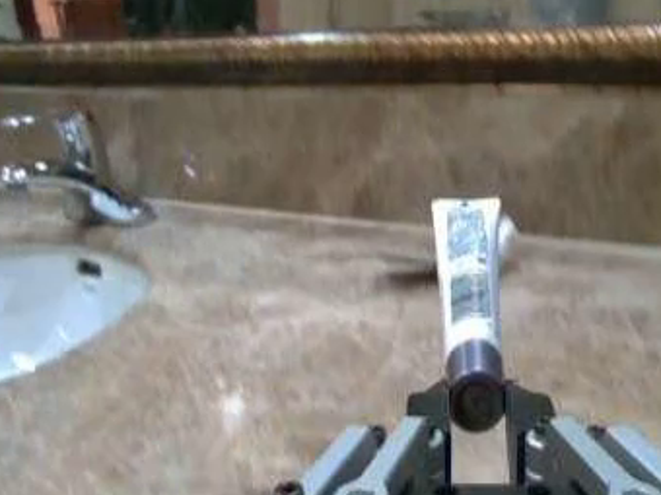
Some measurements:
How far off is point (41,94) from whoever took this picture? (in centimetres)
I'd estimate 109 centimetres.
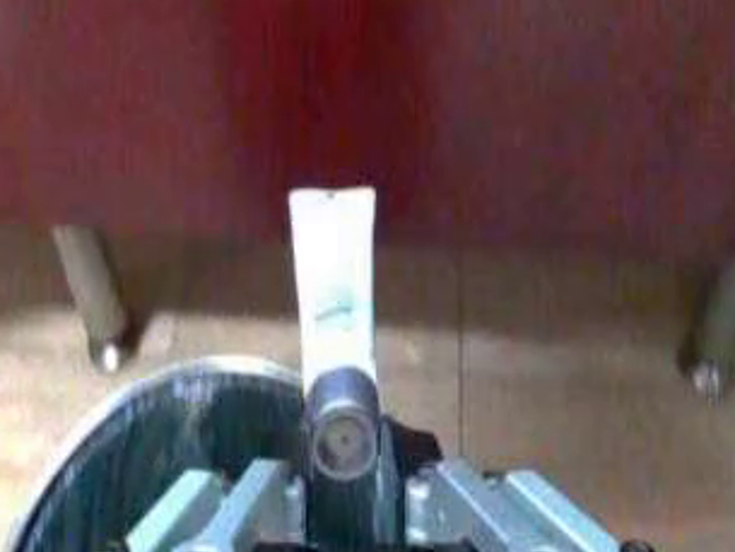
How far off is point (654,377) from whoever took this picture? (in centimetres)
I'd estimate 79 centimetres.
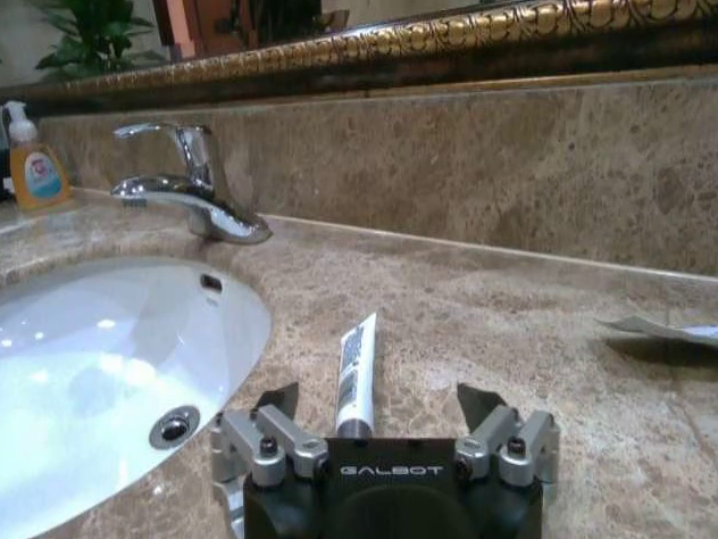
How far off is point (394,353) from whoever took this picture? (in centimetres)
I'd estimate 29 centimetres.
